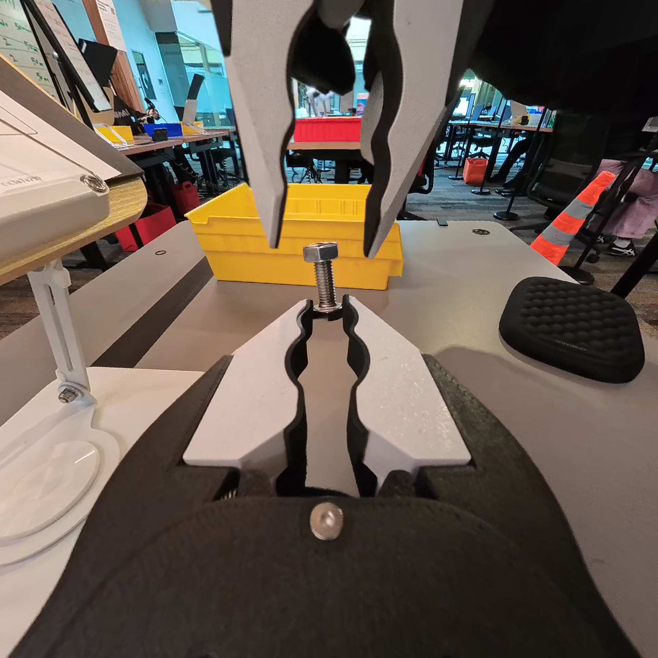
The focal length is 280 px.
What depth would a depth sensor at the camera report for point 429,183? (in m) Leave out the unit. Answer: 2.202
How far from the camera would you say point 404,27 is? (in m) Leave out the unit. Answer: 0.093
Which one is deeper in the image, point 166,310 or point 397,62? Answer: point 166,310
How far is point 286,355 from me, looking through this camera? (in m) Leave out the unit. Answer: 0.094
Along the viewing direction, how far away is point 90,394? (in m) Leave out the unit. Answer: 0.240
Looking at this photo, what's the depth of point 434,14? (in m) Leave out the unit. Answer: 0.093
